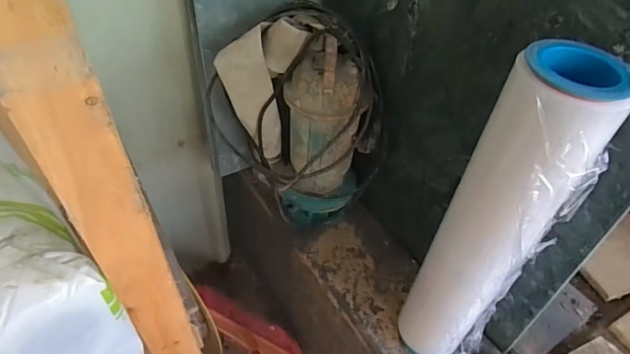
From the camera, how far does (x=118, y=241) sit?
43.9cm

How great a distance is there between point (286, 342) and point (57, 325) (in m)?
0.798

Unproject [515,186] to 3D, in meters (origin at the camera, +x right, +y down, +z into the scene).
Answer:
(0.206, 0.009, 0.450)

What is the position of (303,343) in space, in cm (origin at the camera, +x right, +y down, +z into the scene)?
(-3.2, 45.2, 119.2)

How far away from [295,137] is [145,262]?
413mm

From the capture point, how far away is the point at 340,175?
89.5cm

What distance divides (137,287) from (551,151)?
1.499 feet

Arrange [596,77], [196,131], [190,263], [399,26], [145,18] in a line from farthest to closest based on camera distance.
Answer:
1. [190,263]
2. [196,131]
3. [145,18]
4. [399,26]
5. [596,77]

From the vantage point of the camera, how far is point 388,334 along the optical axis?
0.766 metres

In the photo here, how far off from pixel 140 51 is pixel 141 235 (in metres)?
0.522

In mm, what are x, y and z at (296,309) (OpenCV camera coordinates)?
(-47, 346, 1148)

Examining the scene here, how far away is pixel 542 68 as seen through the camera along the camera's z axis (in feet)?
1.282

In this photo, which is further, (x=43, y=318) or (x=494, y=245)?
(x=494, y=245)

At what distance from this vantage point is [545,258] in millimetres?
615

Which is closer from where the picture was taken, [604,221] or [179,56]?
[604,221]

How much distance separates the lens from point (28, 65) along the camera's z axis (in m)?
0.290

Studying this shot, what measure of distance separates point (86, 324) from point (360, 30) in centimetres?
63.1

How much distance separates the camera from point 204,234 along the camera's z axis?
1.343m

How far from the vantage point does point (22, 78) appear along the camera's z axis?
0.295 m

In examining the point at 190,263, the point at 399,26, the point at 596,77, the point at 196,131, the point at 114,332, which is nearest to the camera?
the point at 596,77

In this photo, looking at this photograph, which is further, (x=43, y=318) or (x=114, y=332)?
(x=114, y=332)

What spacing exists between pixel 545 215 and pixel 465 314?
226 millimetres

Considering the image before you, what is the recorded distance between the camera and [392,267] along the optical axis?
869mm
